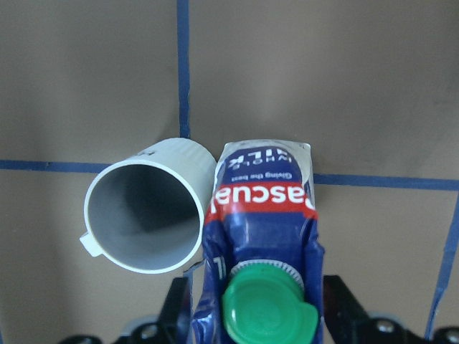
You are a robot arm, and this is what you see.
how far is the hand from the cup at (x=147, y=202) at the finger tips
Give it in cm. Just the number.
16.9
